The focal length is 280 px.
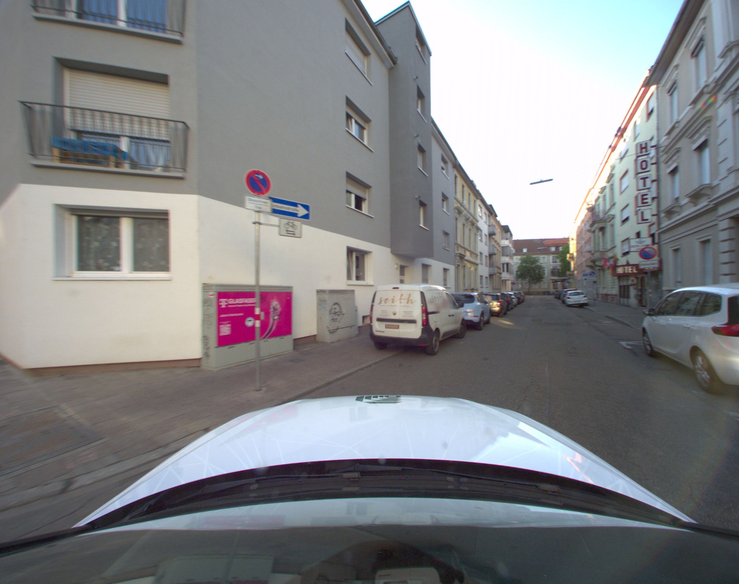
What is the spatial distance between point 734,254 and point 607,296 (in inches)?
865

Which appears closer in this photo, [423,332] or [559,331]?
[423,332]

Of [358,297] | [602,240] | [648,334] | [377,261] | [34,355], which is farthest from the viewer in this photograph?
[602,240]

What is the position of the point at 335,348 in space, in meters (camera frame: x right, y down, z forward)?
(-1.07, 1.56, 7.51)

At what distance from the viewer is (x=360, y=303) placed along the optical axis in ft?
34.3

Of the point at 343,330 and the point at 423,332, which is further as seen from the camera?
the point at 343,330

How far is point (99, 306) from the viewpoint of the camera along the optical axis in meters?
5.12

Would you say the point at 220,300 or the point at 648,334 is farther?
the point at 648,334

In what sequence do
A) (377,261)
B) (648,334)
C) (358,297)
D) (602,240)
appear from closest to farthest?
(648,334), (358,297), (377,261), (602,240)

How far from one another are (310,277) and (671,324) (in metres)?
8.13

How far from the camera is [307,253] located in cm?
813

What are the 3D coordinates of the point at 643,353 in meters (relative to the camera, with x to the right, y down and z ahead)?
(6.61, 1.53, 6.80)

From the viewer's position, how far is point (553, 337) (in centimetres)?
908

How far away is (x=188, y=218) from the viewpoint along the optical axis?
5.47 meters

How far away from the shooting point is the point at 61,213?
5.07 metres

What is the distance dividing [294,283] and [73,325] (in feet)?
14.0

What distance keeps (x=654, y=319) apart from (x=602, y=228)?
102 feet

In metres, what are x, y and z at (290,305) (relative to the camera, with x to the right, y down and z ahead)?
(-2.12, 0.38, 6.98)

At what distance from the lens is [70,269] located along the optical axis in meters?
5.23

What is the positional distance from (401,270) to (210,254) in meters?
10.0

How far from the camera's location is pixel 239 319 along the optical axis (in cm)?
576

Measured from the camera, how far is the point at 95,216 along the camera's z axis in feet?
17.6

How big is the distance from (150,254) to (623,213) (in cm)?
3207
